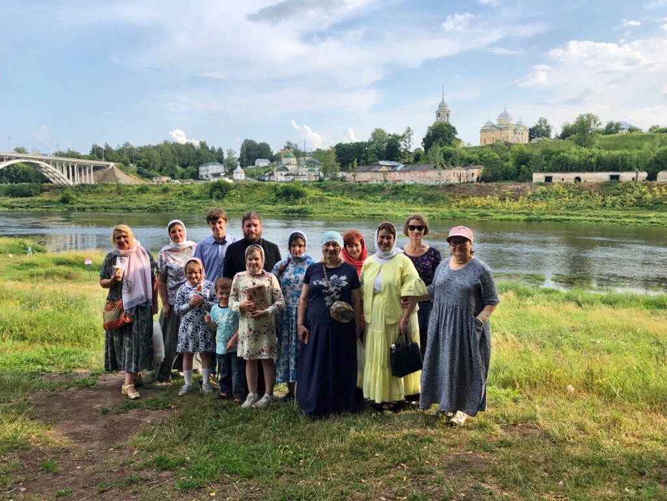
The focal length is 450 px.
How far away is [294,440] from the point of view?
10.8 feet

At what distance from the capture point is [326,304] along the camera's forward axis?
370cm

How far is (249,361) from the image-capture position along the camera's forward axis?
3.92m

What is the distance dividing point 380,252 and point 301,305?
2.65 ft

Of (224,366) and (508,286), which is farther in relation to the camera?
(508,286)

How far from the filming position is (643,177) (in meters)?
52.3

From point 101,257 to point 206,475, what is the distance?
668 inches

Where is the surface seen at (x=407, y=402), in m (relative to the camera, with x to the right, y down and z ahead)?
(0.66, 1.36, 3.98)

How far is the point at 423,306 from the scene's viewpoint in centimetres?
411

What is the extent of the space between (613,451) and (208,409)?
10.2 ft

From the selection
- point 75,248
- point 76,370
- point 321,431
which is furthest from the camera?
point 75,248

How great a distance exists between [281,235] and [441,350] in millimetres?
25482

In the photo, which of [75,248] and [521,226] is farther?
[521,226]

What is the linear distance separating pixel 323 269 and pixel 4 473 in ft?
8.33

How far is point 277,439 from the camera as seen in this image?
3.31m

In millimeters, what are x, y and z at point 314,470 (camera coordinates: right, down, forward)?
(-125, 1425, 2895)

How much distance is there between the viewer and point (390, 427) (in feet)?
11.4

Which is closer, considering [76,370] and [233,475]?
[233,475]

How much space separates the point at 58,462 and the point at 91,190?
228 ft

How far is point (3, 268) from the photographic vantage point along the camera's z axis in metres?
14.9

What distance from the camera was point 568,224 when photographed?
1464 inches

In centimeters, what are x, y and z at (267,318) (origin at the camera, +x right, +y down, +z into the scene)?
(-58, 60, 391)

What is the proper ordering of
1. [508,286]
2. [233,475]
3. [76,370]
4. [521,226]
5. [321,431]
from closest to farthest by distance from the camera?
[233,475]
[321,431]
[76,370]
[508,286]
[521,226]
